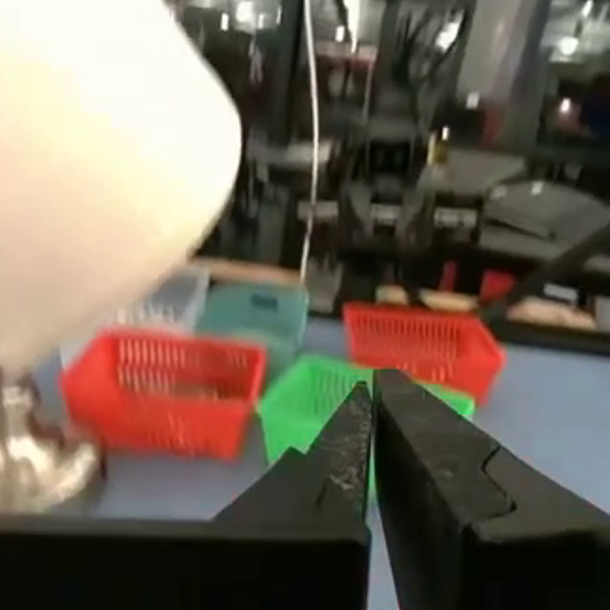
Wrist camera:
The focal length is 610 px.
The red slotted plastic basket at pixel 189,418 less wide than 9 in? Yes
